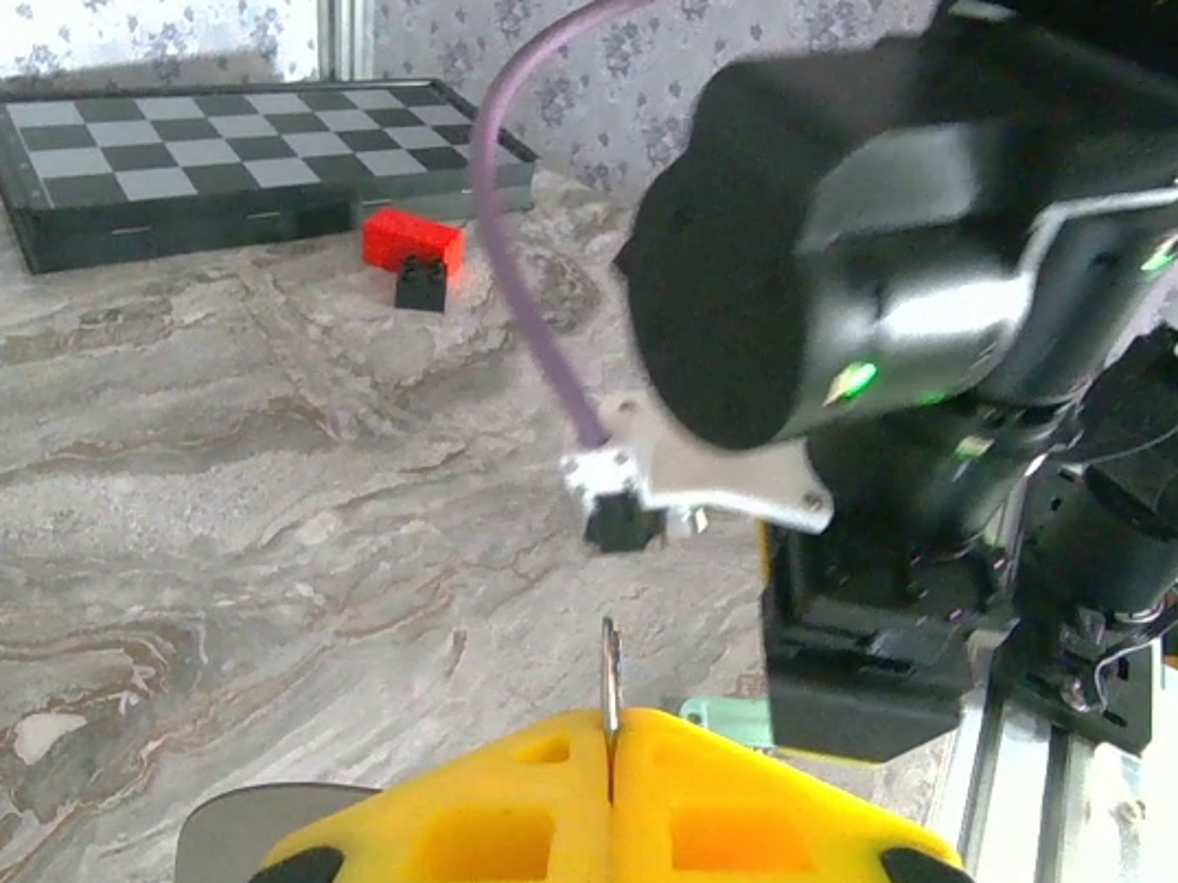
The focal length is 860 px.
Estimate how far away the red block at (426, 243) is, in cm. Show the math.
Physical size ≈ 6.9 cm
Endpoints: (361, 236), (463, 247)
Size in pixels = √((463 - 361)² + (247 - 236)²) = 103 px
Distance from the camera = focal length × physical size / size in pixels = 860 × 6.9 / 103 = 57.6 cm
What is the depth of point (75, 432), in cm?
41.2
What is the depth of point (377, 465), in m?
0.433
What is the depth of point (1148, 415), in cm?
36.2
